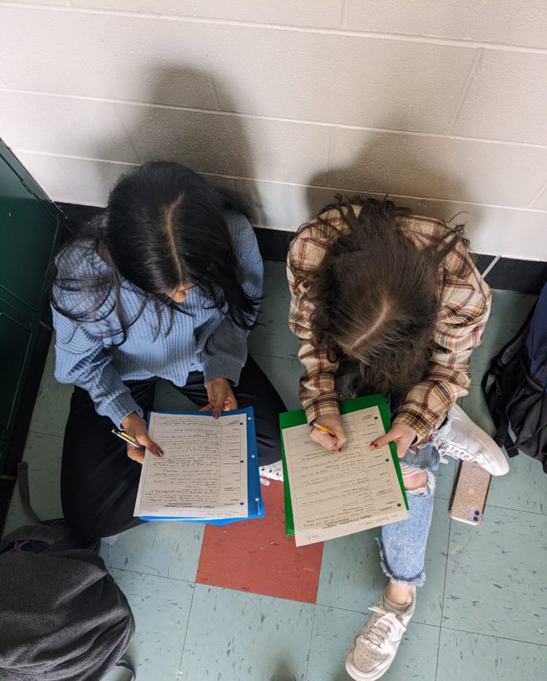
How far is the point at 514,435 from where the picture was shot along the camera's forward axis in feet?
4.95

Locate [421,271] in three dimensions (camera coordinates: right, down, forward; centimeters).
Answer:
(29, -13, 90)

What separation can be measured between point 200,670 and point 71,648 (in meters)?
0.49

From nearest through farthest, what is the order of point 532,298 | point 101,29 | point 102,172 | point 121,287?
point 101,29
point 121,287
point 102,172
point 532,298

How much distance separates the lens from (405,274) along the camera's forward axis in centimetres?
88

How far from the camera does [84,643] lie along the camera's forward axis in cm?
113

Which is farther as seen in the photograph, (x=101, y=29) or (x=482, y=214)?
(x=482, y=214)

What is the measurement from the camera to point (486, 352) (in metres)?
1.60

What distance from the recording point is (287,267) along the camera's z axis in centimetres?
117

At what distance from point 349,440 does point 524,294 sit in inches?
36.3

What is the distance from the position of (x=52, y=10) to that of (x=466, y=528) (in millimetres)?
1688

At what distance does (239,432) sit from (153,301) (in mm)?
422

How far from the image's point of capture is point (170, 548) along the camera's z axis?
152cm

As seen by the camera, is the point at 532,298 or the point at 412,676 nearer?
the point at 412,676

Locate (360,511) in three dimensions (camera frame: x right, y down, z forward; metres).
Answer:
(0.20, 0.40, 1.09)

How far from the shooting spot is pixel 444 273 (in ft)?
3.35

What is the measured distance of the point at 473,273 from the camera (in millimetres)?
1041

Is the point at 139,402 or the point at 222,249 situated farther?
the point at 139,402

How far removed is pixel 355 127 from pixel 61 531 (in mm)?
1363

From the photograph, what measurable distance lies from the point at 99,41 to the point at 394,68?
577 mm

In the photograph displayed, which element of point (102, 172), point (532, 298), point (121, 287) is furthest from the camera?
point (532, 298)

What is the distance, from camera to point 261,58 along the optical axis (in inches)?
35.4

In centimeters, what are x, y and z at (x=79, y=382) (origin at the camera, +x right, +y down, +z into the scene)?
(-55, 12, 134)
